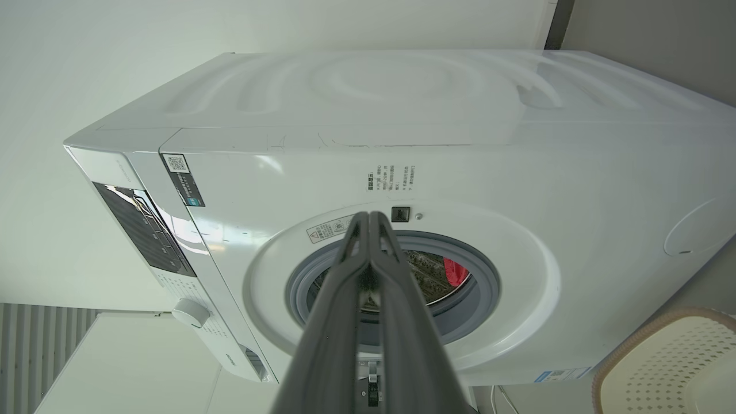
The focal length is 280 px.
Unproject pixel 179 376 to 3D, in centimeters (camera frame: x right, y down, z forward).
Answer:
(-73.8, 68.5, 109.4)

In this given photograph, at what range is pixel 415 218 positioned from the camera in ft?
1.131

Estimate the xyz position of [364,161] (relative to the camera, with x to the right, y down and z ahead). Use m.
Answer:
(-0.001, -0.041, 0.277)

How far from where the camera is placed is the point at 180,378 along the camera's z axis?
3.579 ft

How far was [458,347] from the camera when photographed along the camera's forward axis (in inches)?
21.90

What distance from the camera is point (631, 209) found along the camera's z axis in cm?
31.6

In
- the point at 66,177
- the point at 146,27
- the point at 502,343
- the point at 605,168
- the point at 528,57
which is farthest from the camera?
the point at 66,177

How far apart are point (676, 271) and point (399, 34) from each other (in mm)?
742

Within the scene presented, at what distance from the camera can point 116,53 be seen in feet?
2.392

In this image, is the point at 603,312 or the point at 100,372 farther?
the point at 100,372

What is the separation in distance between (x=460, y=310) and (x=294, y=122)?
44.8 cm

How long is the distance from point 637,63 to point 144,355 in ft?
6.047

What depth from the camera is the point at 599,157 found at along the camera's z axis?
27.4 centimetres

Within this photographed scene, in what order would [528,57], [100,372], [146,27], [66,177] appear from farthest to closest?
[100,372] > [66,177] > [146,27] > [528,57]

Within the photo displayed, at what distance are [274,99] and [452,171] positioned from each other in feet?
0.830

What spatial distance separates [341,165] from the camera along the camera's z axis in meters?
0.278

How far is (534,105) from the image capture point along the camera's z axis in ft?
1.174

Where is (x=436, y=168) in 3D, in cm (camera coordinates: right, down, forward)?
(7.0, -3.5, 28.1)

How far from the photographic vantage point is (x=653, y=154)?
0.899 feet

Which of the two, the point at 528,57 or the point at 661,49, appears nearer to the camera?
the point at 661,49

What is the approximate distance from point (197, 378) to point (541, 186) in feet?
4.448

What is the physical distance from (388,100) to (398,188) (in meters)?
0.142

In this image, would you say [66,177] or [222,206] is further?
[66,177]
